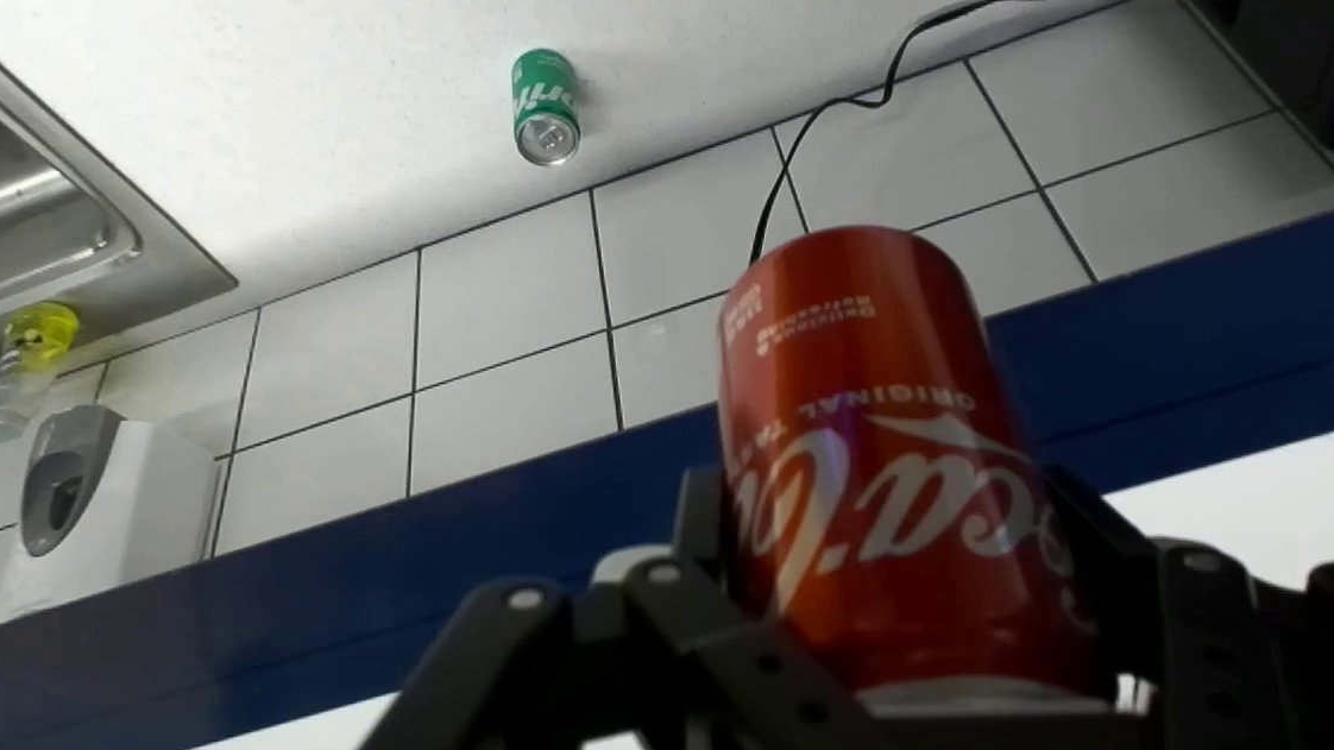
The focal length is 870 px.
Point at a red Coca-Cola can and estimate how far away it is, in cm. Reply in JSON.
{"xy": [906, 562], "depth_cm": 12.5}
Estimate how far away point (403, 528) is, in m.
0.313
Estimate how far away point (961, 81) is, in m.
0.862
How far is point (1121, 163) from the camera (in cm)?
75.4
